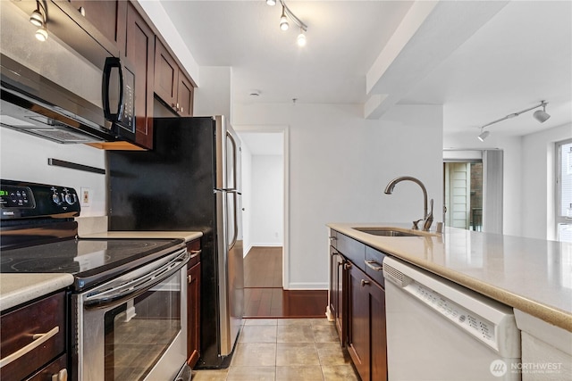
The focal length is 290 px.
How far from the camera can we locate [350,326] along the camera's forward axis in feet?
5.89

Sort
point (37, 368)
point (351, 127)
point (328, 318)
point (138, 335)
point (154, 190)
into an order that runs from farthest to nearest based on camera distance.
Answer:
1. point (351, 127)
2. point (328, 318)
3. point (154, 190)
4. point (138, 335)
5. point (37, 368)

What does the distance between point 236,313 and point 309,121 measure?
2473 millimetres

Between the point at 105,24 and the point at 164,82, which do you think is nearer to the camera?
the point at 105,24

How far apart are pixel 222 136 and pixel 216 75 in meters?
1.13

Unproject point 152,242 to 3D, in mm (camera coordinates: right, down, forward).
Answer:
(-646, 251, 1394)

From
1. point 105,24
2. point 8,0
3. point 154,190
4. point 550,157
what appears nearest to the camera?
point 8,0

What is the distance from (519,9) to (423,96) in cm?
167

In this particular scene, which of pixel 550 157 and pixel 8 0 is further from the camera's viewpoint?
pixel 550 157

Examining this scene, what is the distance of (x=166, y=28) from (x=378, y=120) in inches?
107

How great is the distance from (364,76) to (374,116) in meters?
0.83

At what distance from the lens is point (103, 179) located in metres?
1.80

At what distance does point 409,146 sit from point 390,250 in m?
3.04

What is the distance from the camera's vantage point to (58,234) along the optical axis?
1.37 meters

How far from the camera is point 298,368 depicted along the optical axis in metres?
1.86

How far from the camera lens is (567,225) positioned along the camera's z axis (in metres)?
4.77

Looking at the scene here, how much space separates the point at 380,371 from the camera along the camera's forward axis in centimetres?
125

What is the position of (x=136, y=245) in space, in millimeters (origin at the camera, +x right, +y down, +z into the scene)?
(-662, 245, 1274)

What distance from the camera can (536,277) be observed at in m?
0.68

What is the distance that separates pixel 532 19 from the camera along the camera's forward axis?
1.94 metres

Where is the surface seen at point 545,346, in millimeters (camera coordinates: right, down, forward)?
(462, 278, 513)

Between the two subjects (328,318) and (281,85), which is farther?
(281,85)

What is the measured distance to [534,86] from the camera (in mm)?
3107
